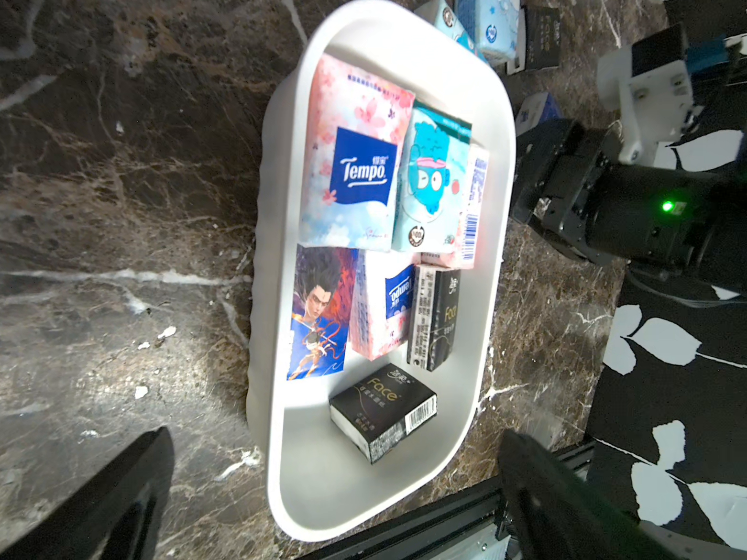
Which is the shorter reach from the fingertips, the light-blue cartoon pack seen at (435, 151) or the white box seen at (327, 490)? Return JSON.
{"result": "white box"}
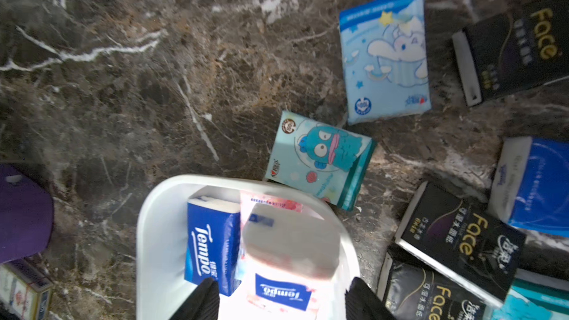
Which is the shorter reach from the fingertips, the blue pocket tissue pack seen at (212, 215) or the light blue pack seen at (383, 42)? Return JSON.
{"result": "blue pocket tissue pack"}
